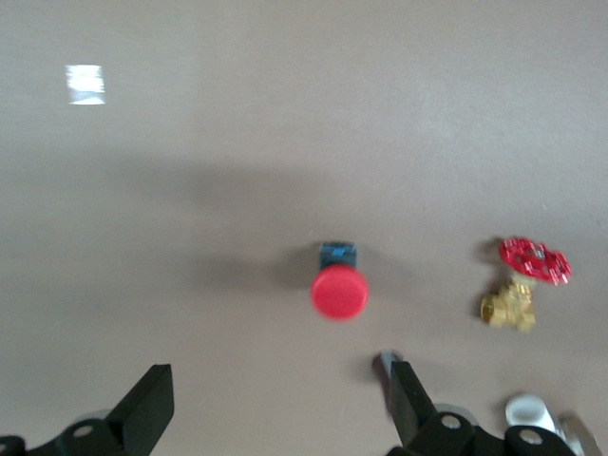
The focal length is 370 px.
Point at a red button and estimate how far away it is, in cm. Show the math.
Location: (338, 290)
Edge pixels: (311, 292), (368, 292)
Apparent span = 368 - 311 = 57 px
Real span ≈ 3.8 cm
Depth = focal length * real span / apparent span = 370 * 3.8 / 57 = 24.7 cm
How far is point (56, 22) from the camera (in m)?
0.285
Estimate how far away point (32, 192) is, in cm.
31.8
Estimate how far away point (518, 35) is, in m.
0.269
